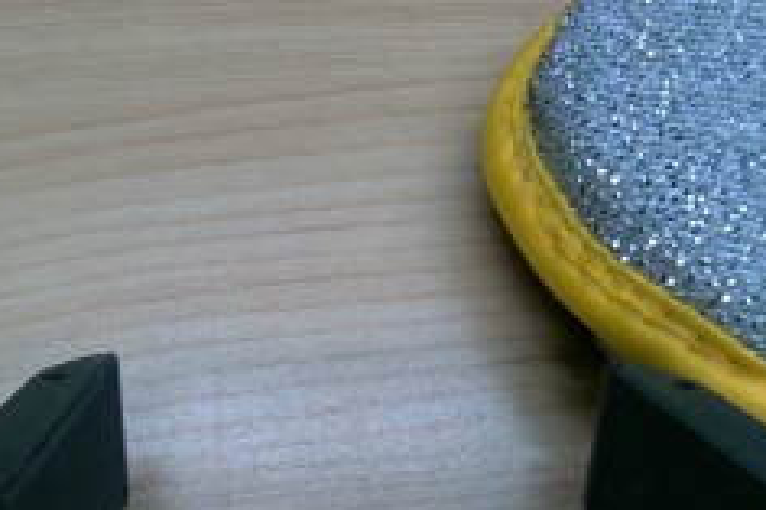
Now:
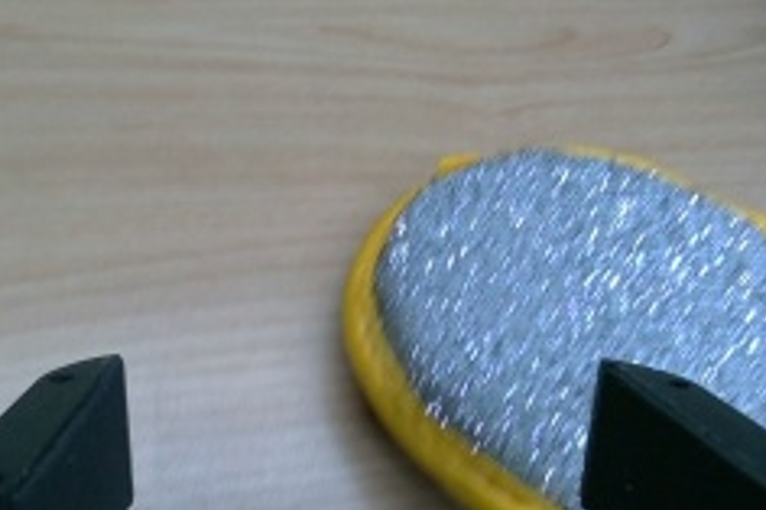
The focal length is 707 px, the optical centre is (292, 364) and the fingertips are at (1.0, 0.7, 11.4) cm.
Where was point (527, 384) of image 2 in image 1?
[763, 219]
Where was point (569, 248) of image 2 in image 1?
out of view
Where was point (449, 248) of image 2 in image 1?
[638, 61]
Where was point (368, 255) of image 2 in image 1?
[516, 87]
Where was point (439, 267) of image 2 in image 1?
[625, 89]
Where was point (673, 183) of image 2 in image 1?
out of view
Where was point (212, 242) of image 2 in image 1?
[317, 83]
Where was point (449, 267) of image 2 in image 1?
[639, 88]
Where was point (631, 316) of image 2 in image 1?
out of view
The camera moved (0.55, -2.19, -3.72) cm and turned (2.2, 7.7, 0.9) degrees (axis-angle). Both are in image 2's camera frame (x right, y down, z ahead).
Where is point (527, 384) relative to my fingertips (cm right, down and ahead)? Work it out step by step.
Match in image 1: (763, 219)
Lens distortion: small
Without the rotation = (763, 219) rotated by (-2.2, -7.7, -0.9) degrees = (632, 251)
Disparity in y = 251 - 384 = -133 px
Pixels from centre = 251 - 364 = -113 px
Depth = (focal length · move down - pixels from centre · move ahead) / disparity = (707 · (-2.19) - (-113) · (-3.72)) / (-133) = (-1548.33 - 420.36) / (-133) = -1968.69 / (-133) = 14.8 cm
Right of the camera = (x - centre x) · depth / focal length = (527 - 292) · 14.8 / 707 = 4.9 cm
Down from the camera = (y - centre y) · depth / focal length = (384 - 364) · 14.8 / 707 = 0.4 cm
From the fingertips = (right, down, depth) - fingertips = (4.9, 0.4, 14.8) - (1.0, 0.7, 11.4) = (3.9, -0.3, 3.4) cm
Between the fingers? no
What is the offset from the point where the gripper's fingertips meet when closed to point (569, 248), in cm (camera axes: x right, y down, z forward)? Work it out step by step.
Match in image 1: out of view, so can't triangulate
Depth ≈ 16.6 cm
Right of the camera = (x - centre x) · depth / focal length = (569 - 292) · 16.6 / 707 = 6.5 cm
Down from the camera = (y - centre y) · depth / focal length = (248 - 364) · 16.6 / 707 = -2.7 cm
From the fingertips = (right, down, depth) - fingertips = (6.5, -2.7, 16.6) - (1.0, 0.7, 11.4) = (5.5, -3.4, 5.2) cm
Between the fingers? no
